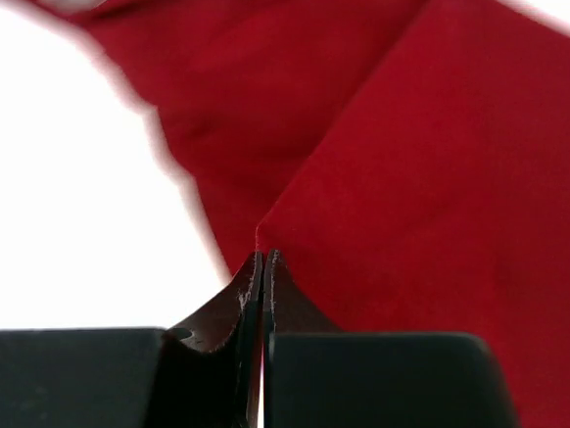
1. Please compare the point at <546, 339> and the point at <53, 274> and say which is nearer to the camera.
point at <546, 339>
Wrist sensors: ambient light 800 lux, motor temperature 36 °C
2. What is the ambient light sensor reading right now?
The ambient light sensor reads 800 lux.
3. How far is the point at <556, 164> from where the picture was taken? Measure in m. Number only.
0.215
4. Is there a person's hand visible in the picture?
No, there is no hand visible in the picture.
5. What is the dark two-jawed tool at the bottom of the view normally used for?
It is a gripper, normally used for grasping and holding objects.
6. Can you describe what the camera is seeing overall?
A dark red piece of fabric lies across a bright white surface, with folds and edges running diagonally through the view. At the bottom, the dark jaws of a gripper are close together, with their tips at the fabric.
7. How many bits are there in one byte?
Eight bits
